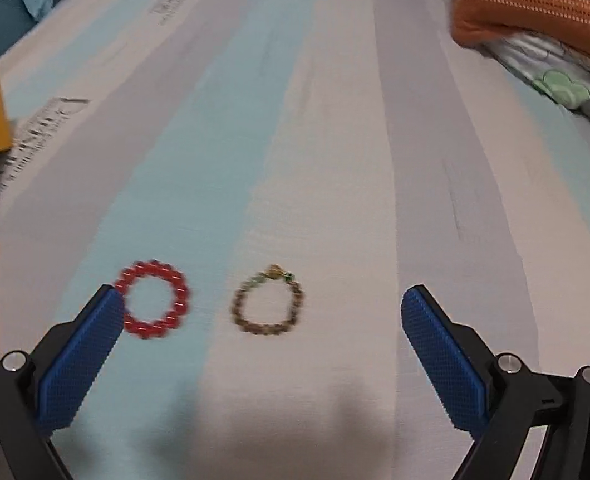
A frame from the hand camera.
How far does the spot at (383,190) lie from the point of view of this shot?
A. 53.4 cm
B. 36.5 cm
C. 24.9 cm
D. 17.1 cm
B
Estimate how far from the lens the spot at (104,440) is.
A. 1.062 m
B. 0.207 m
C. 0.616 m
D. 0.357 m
B
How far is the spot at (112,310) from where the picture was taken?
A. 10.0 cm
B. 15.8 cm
A
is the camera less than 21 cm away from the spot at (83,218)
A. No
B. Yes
A
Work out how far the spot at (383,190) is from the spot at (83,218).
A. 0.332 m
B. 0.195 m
A
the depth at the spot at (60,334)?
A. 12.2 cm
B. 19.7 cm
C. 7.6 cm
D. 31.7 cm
C
